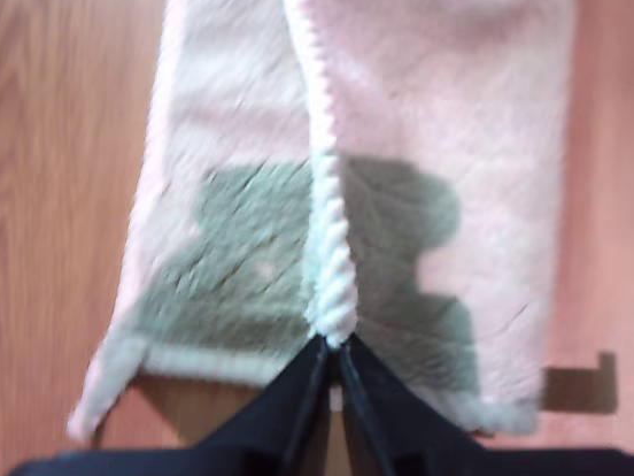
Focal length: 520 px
measured depth of point x=98, y=113: 23 centimetres
distance camera to point x=25, y=420: 22 centimetres
camera depth of point x=465, y=187: 19 centimetres
